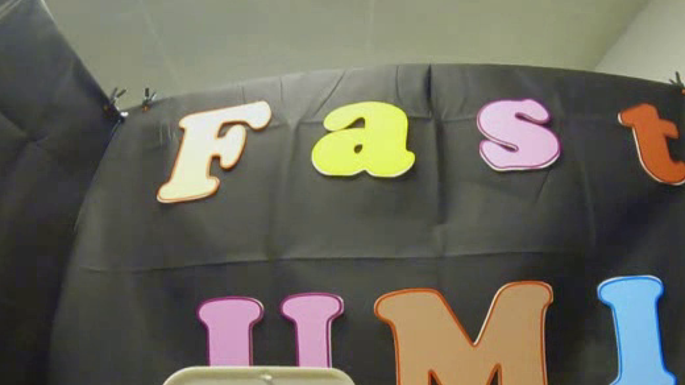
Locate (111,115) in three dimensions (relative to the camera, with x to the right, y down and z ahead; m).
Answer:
(-0.687, -0.308, 1.097)

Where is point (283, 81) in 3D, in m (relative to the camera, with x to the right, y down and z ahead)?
(-0.165, -0.350, 1.098)

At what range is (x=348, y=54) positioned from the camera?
7.584 feet

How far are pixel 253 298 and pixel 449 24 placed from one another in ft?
6.57

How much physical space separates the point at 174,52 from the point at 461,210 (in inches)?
82.18

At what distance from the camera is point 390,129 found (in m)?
0.91

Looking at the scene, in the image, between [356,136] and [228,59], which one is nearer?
[356,136]

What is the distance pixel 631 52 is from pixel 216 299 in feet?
7.21

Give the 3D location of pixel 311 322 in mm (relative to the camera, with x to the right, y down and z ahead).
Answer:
(-60, 258, 708)

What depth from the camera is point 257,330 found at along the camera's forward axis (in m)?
0.72

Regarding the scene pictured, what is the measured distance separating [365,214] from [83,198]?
74.7 centimetres

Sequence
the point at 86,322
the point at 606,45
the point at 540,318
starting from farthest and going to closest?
1. the point at 606,45
2. the point at 86,322
3. the point at 540,318

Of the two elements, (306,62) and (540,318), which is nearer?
(540,318)

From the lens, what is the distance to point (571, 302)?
63.5 centimetres

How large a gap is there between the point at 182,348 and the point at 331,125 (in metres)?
0.63

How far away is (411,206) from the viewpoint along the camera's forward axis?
2.635 ft

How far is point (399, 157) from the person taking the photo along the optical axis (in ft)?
2.85

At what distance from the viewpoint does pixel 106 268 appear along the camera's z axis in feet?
2.78

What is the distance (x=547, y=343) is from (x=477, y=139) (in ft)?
1.63

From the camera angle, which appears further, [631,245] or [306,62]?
[306,62]

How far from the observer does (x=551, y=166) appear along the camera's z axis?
2.572 ft

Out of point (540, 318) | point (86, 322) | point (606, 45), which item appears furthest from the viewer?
point (606, 45)

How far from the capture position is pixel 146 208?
0.93 metres
